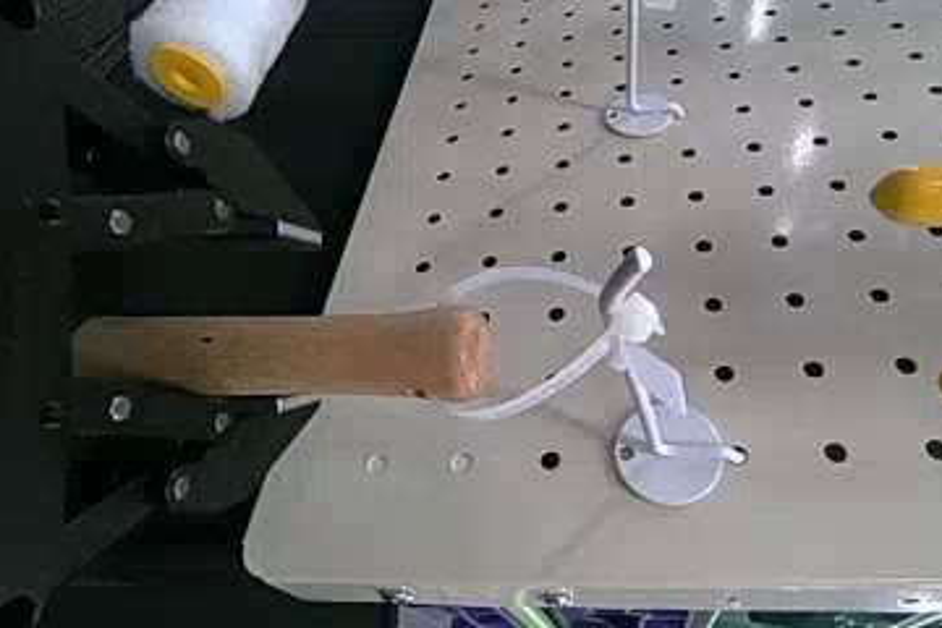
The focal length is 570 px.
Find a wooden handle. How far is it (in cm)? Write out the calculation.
Position in the image: (412, 354)
Endpoints: (281, 317), (281, 393)
Apparent size = 393 - 317 = 76 px
Real size ≈ 1.6 cm
Depth = focal length · real size / apparent size = 570 · 1.6 / 76 = 12.0 cm
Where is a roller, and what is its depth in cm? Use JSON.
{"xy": [208, 43], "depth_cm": 20.7}
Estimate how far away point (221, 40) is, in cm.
21.0
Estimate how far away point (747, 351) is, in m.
0.194
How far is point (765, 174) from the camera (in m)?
0.244
